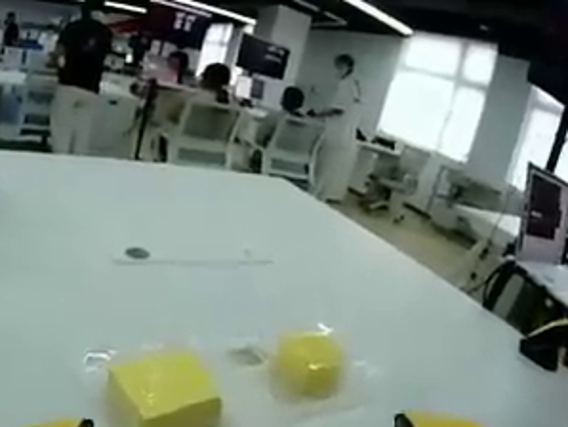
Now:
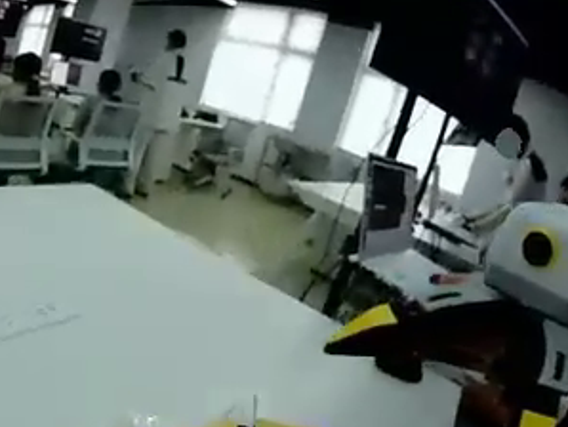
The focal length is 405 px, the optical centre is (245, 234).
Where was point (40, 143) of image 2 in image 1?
[226, 148]
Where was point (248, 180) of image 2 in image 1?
[420, 210]
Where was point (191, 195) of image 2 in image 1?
[365, 217]
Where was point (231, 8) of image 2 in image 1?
[407, 37]
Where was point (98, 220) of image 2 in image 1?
[288, 202]
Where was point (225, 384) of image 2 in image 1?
[392, 329]
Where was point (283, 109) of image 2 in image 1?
[456, 141]
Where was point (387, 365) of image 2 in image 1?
[530, 350]
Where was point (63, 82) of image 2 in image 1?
[247, 96]
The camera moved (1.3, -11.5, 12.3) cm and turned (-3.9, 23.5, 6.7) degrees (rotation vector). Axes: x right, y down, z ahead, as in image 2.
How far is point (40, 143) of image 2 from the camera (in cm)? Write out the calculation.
In image 1: (226, 148)
Lens distortion: too large to triangulate
Depth by eye: about 250.6 cm
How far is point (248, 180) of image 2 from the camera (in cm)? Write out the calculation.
In image 1: (420, 210)
Lens distortion: too large to triangulate
Depth by eye: about 558.9 cm
